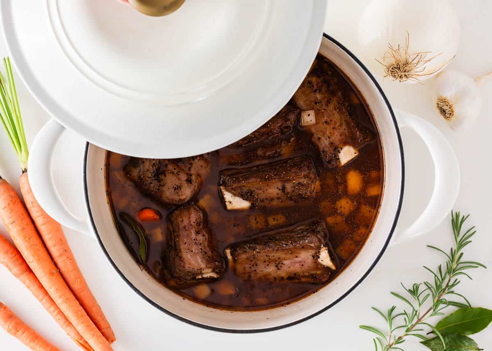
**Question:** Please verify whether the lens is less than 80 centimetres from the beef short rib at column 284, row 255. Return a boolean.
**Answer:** true

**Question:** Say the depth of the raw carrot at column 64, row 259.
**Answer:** approx. 59.3 centimetres

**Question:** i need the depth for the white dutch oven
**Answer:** approx. 54.9 centimetres

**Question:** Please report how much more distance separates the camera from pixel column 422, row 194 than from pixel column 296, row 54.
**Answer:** approx. 16.9 centimetres

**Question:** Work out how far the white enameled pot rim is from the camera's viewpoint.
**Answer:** approx. 52.6 centimetres

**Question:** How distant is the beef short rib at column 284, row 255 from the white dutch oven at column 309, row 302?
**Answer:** approx. 4.6 centimetres

